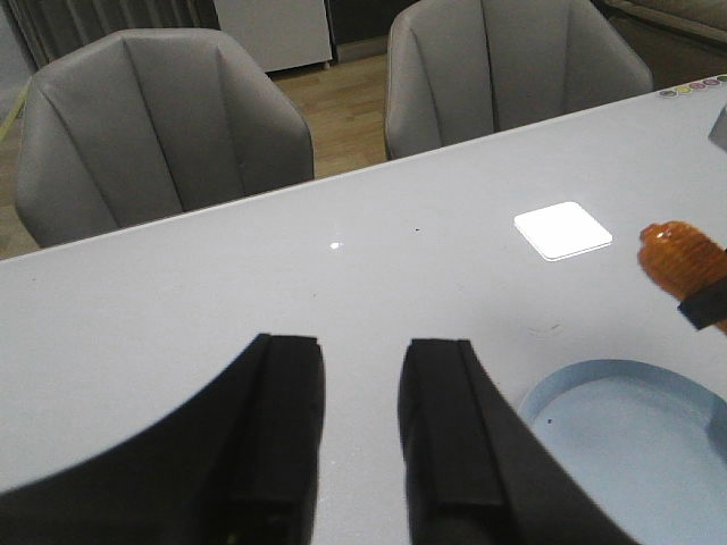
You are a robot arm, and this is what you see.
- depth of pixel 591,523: 67 mm
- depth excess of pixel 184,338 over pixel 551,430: 139 mm
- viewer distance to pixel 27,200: 869 mm
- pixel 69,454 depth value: 507 mm
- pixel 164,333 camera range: 617 mm
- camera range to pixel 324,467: 468 mm
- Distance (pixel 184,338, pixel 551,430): 382 mm
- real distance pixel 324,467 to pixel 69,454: 235 mm
